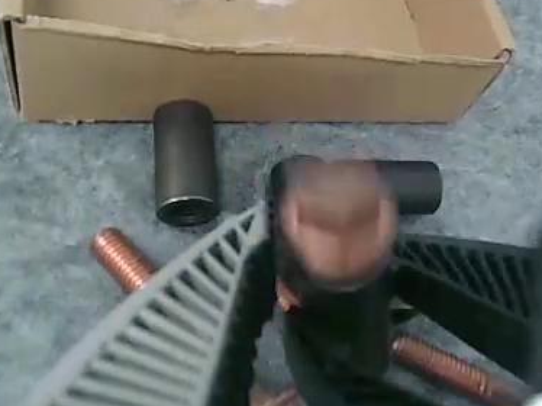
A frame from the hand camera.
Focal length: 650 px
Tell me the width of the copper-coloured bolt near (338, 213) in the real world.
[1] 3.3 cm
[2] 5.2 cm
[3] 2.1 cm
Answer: [3] 2.1 cm
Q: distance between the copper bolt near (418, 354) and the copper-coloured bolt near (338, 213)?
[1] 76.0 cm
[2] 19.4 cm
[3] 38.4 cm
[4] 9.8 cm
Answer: [4] 9.8 cm
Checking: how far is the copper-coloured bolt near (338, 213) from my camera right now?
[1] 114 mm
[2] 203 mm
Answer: [1] 114 mm
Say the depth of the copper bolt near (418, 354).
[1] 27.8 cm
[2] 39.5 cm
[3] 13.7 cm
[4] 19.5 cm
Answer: [4] 19.5 cm
